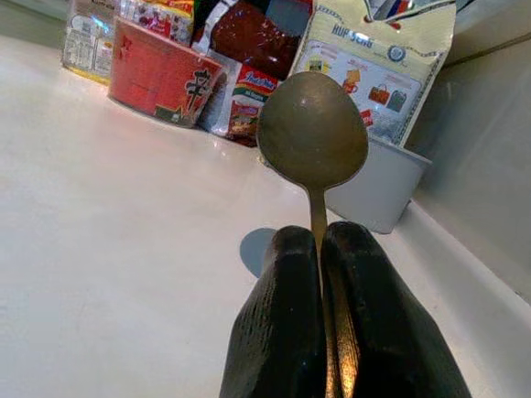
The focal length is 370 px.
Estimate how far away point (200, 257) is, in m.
0.17
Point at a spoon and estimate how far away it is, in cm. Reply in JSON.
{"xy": [312, 137], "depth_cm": 12.9}
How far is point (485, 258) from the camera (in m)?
0.24
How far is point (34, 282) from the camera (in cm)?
11.2
